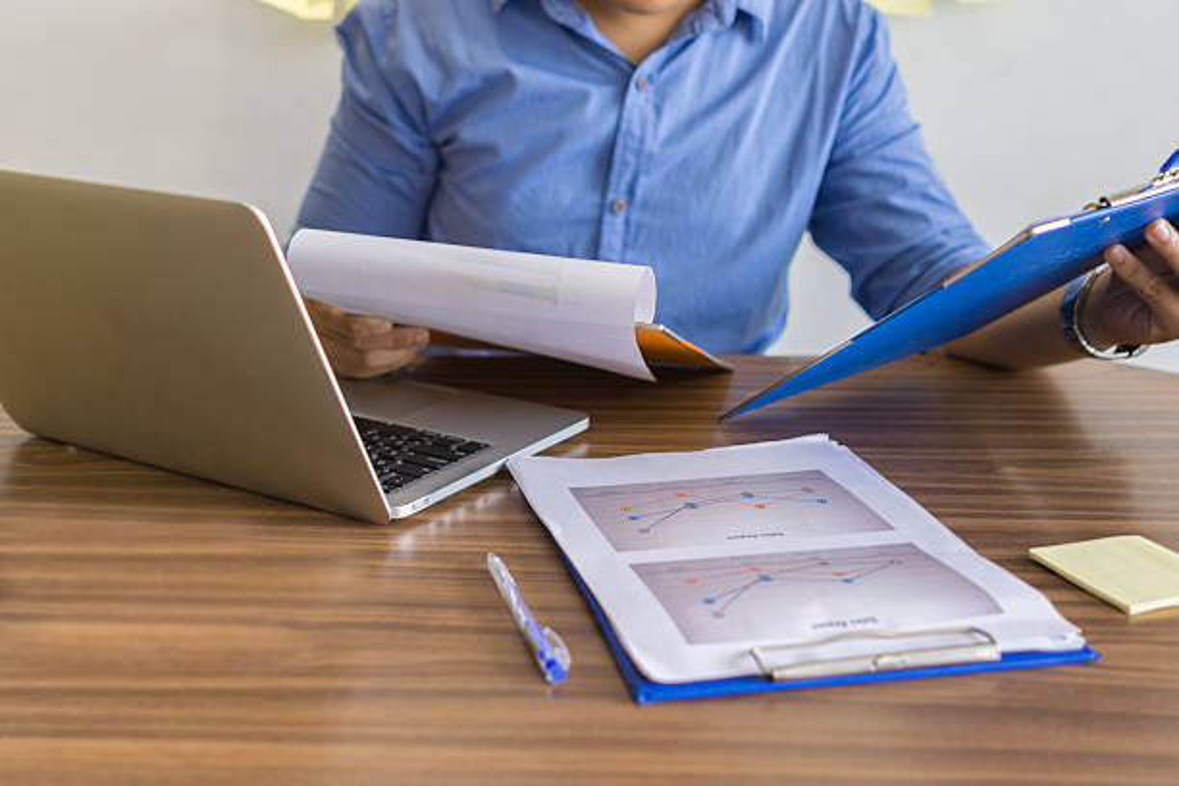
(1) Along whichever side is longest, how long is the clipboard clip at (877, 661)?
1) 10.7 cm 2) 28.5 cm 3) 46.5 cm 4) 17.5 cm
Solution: 1
